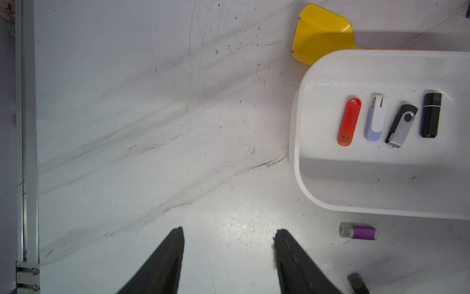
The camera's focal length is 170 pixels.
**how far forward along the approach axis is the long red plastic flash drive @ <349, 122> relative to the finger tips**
16.0 centimeters

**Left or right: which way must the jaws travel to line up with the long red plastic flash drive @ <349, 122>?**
right

